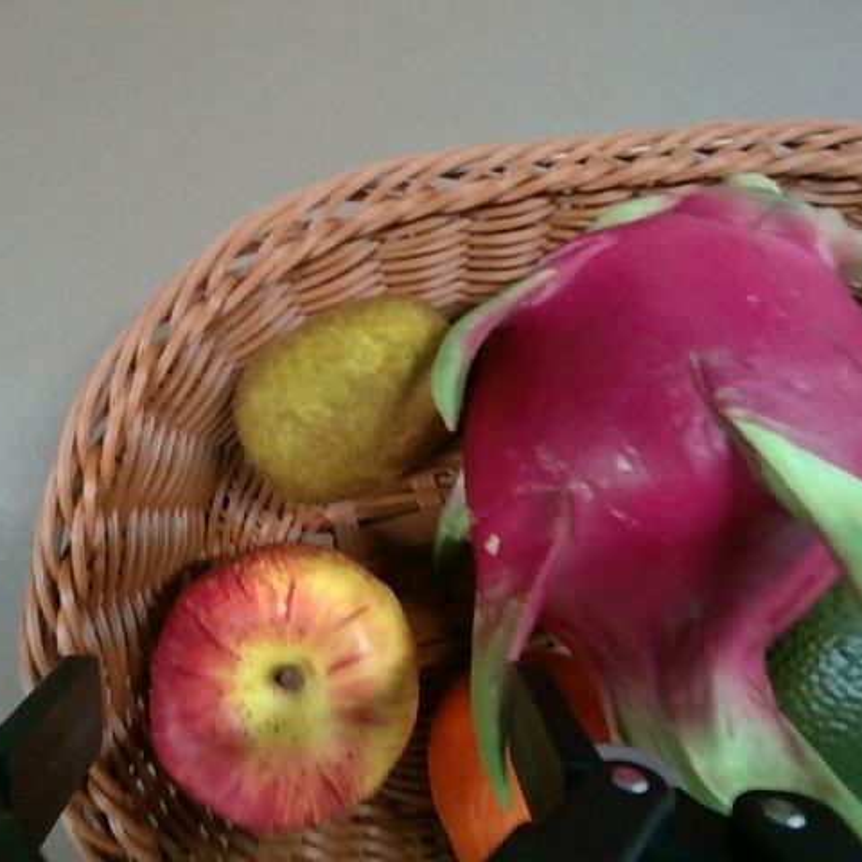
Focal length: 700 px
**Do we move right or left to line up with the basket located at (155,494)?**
I'd say left.

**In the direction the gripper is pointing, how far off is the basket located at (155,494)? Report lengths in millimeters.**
32 mm ahead.

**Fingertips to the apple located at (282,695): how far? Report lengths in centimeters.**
Close to 0.8 cm.

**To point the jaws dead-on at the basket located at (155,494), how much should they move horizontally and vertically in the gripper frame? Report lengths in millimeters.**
Shift 44 mm left and 44 mm up.

